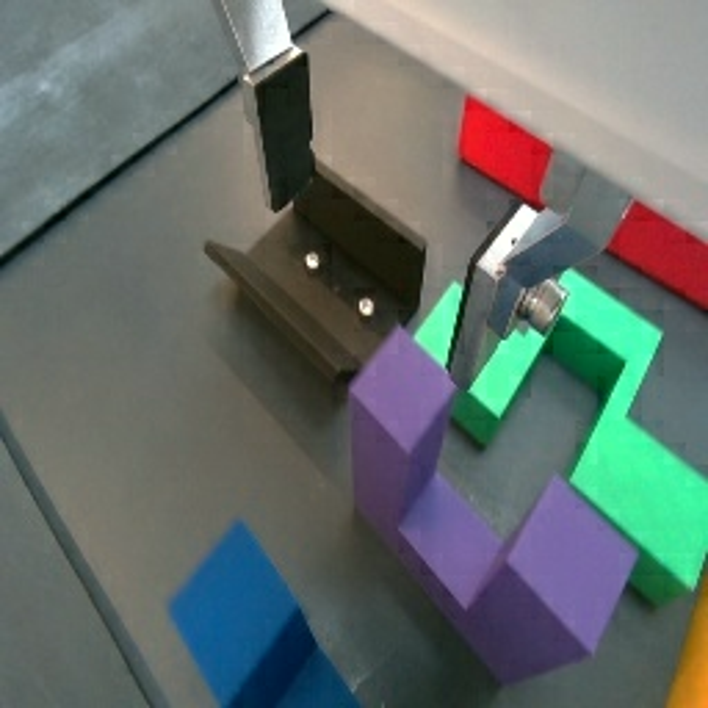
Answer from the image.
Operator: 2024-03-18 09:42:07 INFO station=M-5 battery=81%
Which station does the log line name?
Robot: M-5
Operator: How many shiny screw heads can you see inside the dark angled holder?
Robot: There are two screw heads in the holder.
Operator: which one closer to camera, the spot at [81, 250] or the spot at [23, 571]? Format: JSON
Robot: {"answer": "spot at [23, 571]"}
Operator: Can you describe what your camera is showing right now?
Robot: My gripper fingers are above a grey surface with a dark angled holder and several brightly coloured blocks around it.
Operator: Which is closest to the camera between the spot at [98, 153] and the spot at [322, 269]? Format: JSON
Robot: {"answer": "spot at [322, 269]"}
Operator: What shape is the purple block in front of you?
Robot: Like a letter U
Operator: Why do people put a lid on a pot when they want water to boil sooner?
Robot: The lid keeps heat and steam from escaping, so the water warms up faster.
